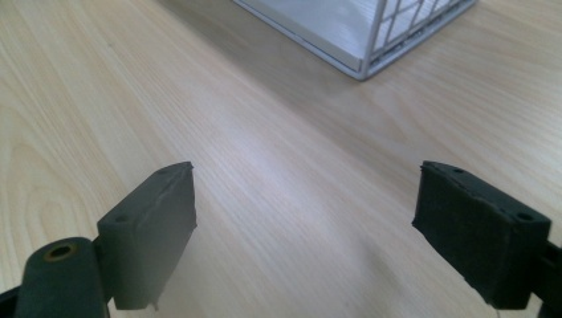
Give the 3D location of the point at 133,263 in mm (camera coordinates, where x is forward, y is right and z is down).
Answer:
(64, -33, 23)

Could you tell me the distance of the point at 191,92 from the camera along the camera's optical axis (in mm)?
189

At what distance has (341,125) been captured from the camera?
6.68 inches

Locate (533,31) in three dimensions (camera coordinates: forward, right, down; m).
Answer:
(0.217, 0.191, -0.097)

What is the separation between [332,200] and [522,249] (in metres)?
0.08

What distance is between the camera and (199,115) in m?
0.18

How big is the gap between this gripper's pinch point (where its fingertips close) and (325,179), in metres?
0.04

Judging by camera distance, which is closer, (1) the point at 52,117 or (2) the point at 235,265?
(2) the point at 235,265

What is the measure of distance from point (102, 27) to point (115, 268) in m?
0.24

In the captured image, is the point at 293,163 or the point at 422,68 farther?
the point at 422,68

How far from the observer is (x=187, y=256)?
12.9 cm

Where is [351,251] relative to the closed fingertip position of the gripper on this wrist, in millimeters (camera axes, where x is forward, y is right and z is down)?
(16, 23, 35)

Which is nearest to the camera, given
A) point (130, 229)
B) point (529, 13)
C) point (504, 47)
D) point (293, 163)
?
point (130, 229)

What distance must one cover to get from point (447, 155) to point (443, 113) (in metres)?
0.03

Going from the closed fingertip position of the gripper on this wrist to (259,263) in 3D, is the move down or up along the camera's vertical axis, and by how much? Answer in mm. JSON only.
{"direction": "down", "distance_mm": 39}

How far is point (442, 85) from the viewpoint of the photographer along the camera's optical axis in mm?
186

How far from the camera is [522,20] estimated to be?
225 mm

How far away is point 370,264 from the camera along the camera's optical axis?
0.12 m

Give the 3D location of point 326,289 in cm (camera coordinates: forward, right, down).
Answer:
(11.9, 1.9, 5.5)

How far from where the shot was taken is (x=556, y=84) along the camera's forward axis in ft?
0.60

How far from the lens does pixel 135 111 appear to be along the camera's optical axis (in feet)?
0.59

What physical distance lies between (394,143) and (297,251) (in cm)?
8.2

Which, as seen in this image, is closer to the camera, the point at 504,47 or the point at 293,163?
the point at 293,163

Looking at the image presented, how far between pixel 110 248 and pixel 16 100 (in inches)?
7.64

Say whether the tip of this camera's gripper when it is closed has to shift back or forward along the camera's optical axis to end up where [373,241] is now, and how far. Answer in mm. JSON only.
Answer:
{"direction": "forward", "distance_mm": 18}

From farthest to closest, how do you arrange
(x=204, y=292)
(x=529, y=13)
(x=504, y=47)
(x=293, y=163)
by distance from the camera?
(x=529, y=13)
(x=504, y=47)
(x=293, y=163)
(x=204, y=292)

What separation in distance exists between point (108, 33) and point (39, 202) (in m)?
0.15
